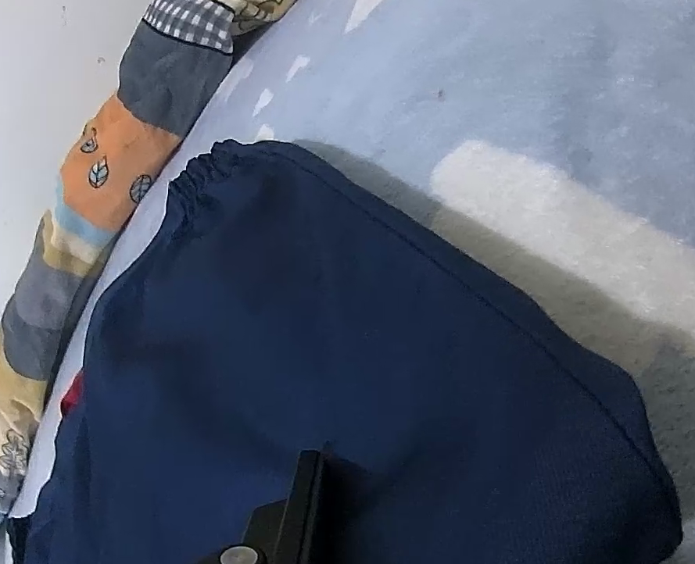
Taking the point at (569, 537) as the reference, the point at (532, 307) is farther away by 34 mm.
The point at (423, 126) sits 172 mm from the camera.
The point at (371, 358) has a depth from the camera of 127 mm.
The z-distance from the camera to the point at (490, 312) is 103 mm.
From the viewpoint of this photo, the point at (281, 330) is 166 mm away.
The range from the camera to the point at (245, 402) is 164 mm.
